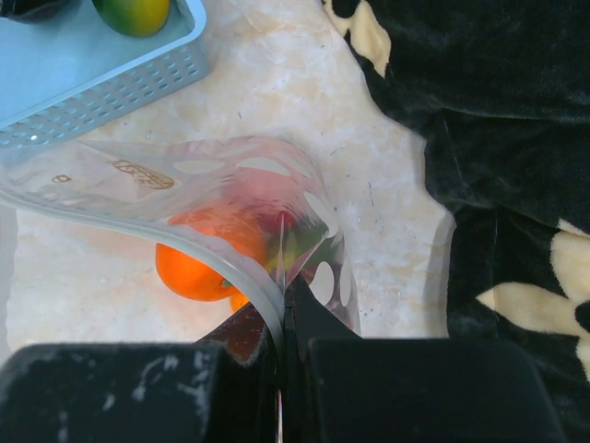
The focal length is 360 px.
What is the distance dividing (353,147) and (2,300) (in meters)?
0.367

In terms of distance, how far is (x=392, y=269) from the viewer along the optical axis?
364mm

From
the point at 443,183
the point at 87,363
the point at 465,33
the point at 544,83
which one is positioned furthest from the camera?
the point at 443,183

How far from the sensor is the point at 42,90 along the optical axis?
1.122 feet

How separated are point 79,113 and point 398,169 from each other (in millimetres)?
296

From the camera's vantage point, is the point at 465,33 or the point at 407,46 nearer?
the point at 465,33

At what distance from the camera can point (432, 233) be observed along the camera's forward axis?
36.8cm

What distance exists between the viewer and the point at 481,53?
0.850 feet

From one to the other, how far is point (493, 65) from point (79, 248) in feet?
1.259

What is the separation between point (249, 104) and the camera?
35.9 cm

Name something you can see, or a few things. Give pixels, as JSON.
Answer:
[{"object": "dotted clear zip-top bag", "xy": [230, 180]}, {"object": "orange fruit", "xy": [198, 268]}]

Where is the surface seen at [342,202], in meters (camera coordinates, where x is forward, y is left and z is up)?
(0.362, -0.048, 0.022)

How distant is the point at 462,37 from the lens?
10.47 inches

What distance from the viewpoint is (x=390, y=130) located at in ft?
1.208

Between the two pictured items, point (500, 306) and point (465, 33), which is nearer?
point (465, 33)

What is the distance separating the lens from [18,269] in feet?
1.108

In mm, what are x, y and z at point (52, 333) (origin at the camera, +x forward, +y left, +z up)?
(338, 230, -103)

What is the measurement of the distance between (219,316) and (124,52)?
272mm
